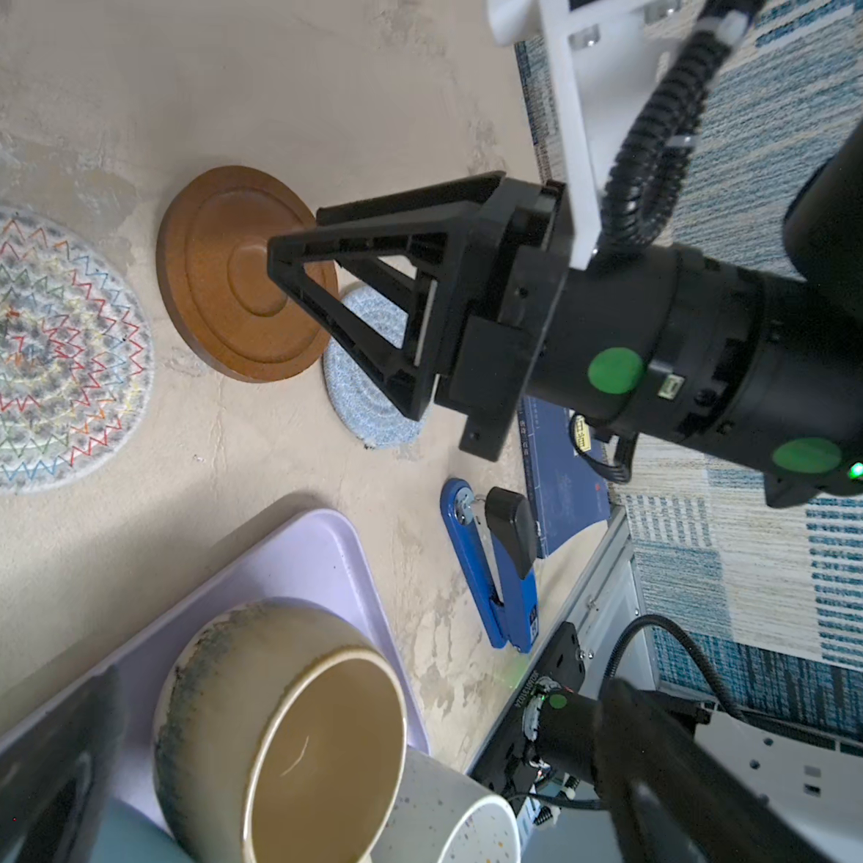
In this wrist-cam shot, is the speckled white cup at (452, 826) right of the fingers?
Yes.
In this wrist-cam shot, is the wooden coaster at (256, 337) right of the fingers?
No.
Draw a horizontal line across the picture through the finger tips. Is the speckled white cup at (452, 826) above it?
No.
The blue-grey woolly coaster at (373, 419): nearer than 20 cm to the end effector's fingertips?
No.
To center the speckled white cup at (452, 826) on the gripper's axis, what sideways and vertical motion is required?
0.041 m to the right, 0.167 m down.
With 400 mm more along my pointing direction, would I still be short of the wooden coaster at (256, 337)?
No.
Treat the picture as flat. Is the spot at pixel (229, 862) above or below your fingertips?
Below.
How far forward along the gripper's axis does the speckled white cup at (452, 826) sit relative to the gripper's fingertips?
Approximately 0.062 m.
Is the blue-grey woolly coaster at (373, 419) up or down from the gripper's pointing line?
Down.
